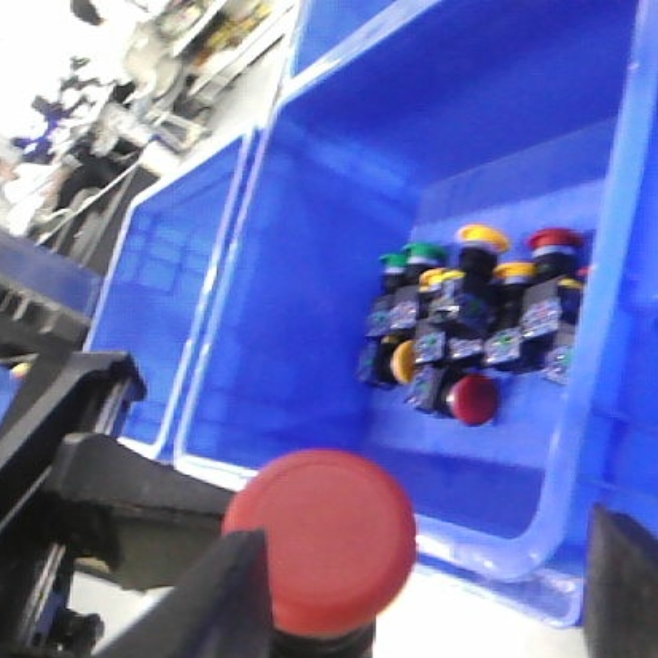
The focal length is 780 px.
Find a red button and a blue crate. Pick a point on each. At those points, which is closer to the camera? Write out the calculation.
Red button: pixel (336, 518), depth ≈ 15.9 cm
Blue crate: pixel (172, 246), depth ≈ 109.5 cm
Depths: 15.9 < 109.5
Answer: red button
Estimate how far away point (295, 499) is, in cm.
16.1
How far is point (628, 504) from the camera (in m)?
0.298
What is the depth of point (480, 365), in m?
0.597
